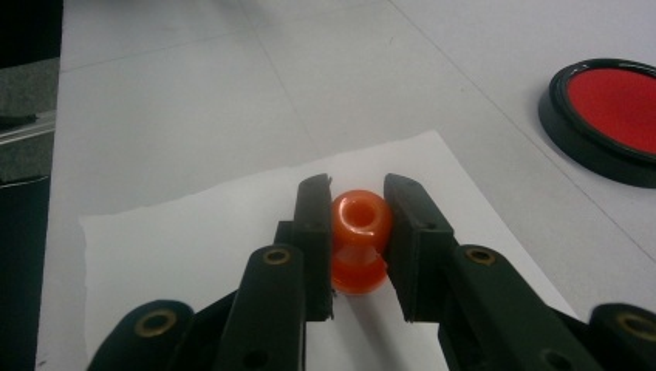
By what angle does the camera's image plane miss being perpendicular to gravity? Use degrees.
34
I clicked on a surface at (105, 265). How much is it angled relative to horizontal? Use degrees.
0
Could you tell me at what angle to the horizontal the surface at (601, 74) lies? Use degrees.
1
